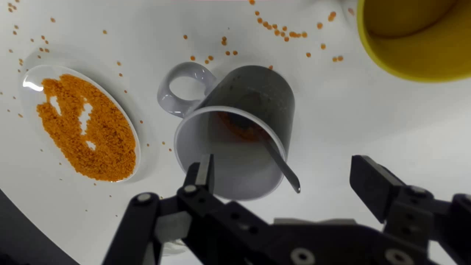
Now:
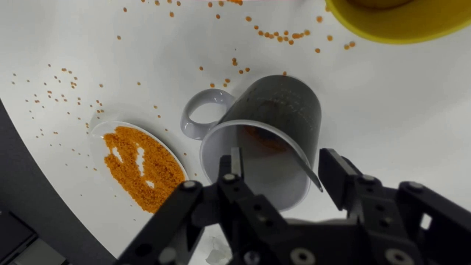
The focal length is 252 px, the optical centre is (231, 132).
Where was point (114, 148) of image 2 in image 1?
[53, 97]
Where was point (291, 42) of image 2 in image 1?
[286, 39]
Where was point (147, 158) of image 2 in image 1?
[94, 117]
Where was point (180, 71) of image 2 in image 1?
[160, 33]
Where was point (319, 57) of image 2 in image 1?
[308, 61]
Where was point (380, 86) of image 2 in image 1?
[351, 102]
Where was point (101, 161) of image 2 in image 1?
[32, 108]
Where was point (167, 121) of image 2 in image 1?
[130, 83]
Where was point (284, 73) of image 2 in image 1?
[270, 67]
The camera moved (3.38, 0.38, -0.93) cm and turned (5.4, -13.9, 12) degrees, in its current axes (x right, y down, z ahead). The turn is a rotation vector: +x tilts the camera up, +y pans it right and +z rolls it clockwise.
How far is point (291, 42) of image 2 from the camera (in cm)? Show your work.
Same point in image 1: (286, 39)
Lens distortion: small
With the camera's turn undone = (286, 39) rotated by (-5.4, 13.9, -12) degrees = (332, 43)
Disparity in x = 332 − 291 = 41 px
Pixels from centre = 332 − 231 = 101 px
Depth = (focal length × move right − pixels from centre × move ahead) / disparity = (252 × 3.38 − 101 × (-0.93)) / 41 = (851.76 − (-93.93)) / 41 = 945.69 / 41 = 23.1 cm
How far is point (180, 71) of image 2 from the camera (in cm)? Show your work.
Same point in image 1: (160, 33)
Lens distortion: small
With the camera's turn undone = (160, 33) rotated by (-5.4, 13.9, -12) degrees = (209, 73)
Disparity in x = 209 − 180 = 29 px
Pixels from centre = 209 − 231 = -22 px
Depth = (focal length × move right − pixels from centre × move ahead) / disparity = (252 × 3.38 − (-22) × (-0.93)) / 29 = (851.76 − 20.46) / 29 = 831.3 / 29 = 28.7 cm
